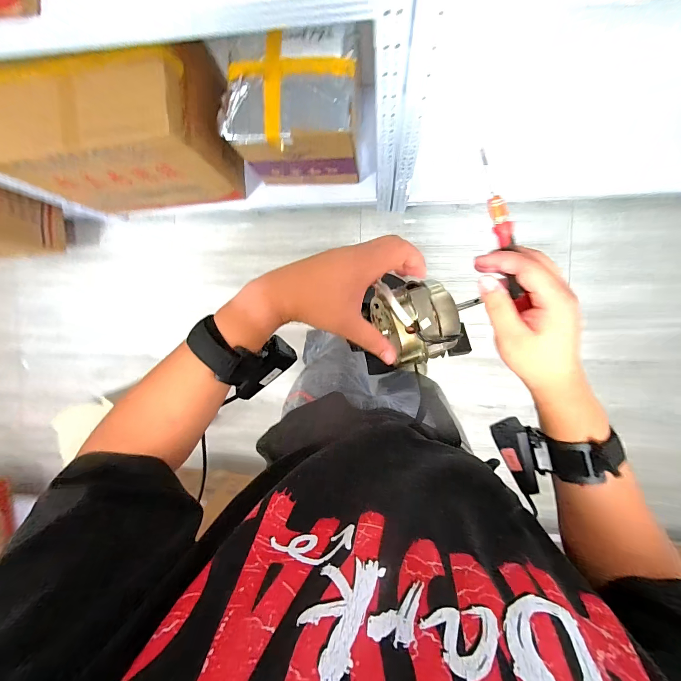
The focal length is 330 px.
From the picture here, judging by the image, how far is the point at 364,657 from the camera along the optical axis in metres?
0.178

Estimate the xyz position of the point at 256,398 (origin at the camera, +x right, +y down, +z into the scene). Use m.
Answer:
(-0.338, 0.233, 1.335)

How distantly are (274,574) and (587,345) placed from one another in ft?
6.538

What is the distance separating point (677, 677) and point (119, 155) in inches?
51.84

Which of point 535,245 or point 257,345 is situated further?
point 535,245

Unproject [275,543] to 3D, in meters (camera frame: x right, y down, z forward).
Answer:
(-0.047, 0.146, 0.239)

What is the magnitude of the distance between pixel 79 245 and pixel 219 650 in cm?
184.2

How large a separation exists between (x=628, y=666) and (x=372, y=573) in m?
0.156

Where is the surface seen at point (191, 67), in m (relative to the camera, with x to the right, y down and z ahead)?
(-0.389, -0.715, 0.872)

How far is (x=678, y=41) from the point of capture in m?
1.128

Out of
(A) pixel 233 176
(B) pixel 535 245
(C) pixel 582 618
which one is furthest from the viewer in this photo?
(B) pixel 535 245

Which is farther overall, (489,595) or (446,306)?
(446,306)

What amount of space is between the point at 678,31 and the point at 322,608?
74.64 inches

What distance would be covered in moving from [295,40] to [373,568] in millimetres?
1159

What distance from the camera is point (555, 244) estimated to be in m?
1.254

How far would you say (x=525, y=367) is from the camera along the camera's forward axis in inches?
11.23

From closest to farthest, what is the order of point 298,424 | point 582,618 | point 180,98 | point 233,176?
point 582,618 < point 298,424 < point 180,98 < point 233,176

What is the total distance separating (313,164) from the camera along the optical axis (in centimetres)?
106.3

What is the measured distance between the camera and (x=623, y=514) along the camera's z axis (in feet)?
0.915

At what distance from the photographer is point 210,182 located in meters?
1.124

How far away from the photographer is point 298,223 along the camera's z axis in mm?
1471

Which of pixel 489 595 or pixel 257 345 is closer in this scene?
pixel 489 595

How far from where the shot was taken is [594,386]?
5.538 ft
